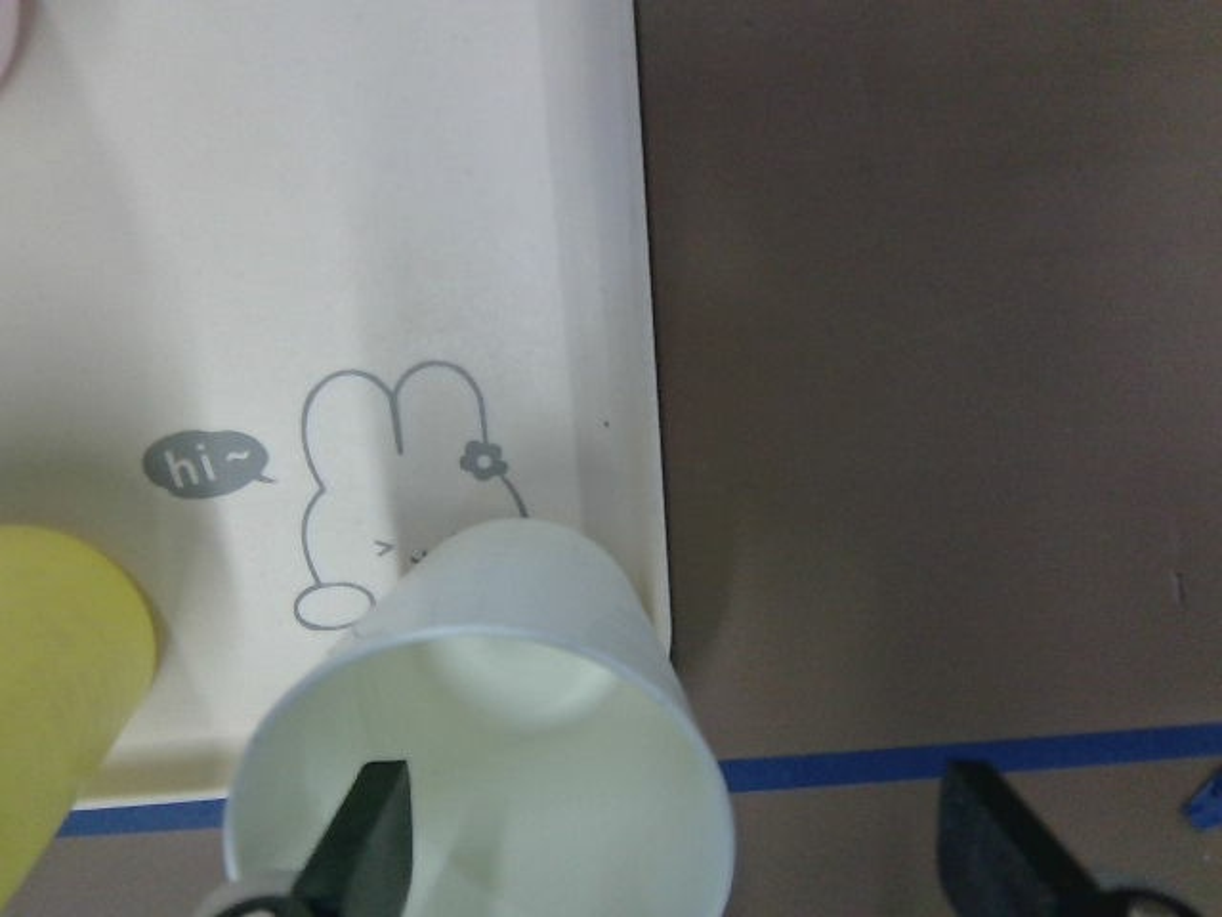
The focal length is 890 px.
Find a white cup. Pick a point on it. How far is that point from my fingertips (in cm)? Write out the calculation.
Where the fingertips would meet: pixel (684, 779), depth ≈ 16.0 cm
White cup: pixel (510, 669), depth ≈ 21.9 cm
Ahead = object depth - fingertip depth = 21.9 - 16.0 = 5.9 cm
Right of the fingertips ≈ -3.8 cm
Down from the fingertips ≈ -0.6 cm
Distance = sqrt(ahead^2 + right^2 + down^2) = sqrt(5.9^2 + (-3.8)^2 + (-0.6)^2) = 7.0 cm
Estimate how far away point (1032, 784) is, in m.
0.23
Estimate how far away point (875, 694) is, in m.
0.23
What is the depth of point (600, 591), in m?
0.17
